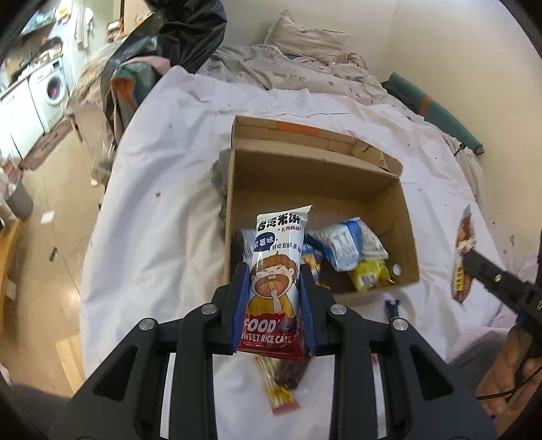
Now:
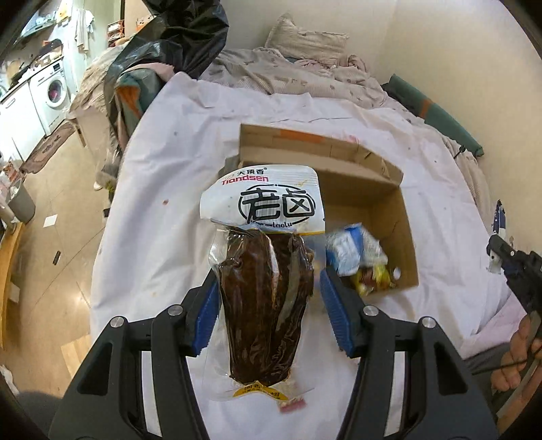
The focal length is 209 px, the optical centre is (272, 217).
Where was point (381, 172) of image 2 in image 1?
[380, 165]
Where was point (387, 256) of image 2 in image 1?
[387, 252]
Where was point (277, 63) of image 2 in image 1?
[275, 59]
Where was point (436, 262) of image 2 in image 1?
[437, 259]
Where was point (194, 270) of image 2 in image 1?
[184, 264]
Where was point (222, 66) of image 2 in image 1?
[220, 61]
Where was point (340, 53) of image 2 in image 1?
[339, 50]
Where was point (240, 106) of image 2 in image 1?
[237, 101]
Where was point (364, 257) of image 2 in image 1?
[363, 252]
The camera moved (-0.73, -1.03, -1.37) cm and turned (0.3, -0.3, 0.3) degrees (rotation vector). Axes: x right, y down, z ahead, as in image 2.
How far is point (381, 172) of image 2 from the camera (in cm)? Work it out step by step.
Match in image 1: (380, 165)
Lens distortion: too large to triangulate
Depth ~ 37.9 cm
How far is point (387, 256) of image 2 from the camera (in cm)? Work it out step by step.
Match in image 1: (387, 252)
Lens distortion: too large to triangulate
Depth ~ 34.8 cm
